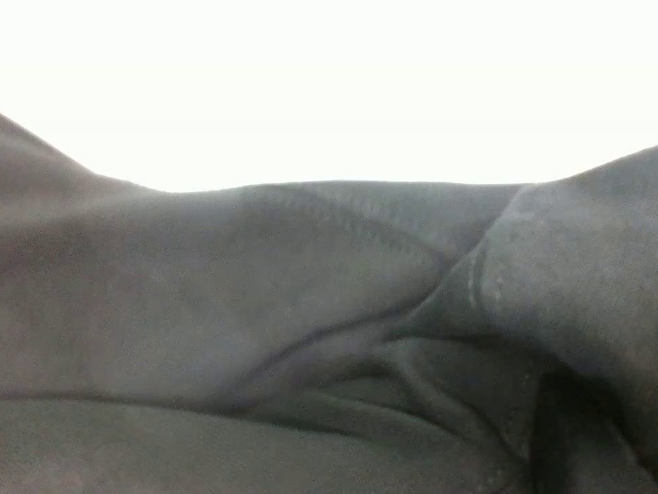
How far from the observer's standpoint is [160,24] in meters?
0.208

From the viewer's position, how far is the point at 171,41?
0.208 metres

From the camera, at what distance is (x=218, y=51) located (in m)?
0.203

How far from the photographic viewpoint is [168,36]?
8.18 inches

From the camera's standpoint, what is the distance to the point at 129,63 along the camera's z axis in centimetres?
21.2
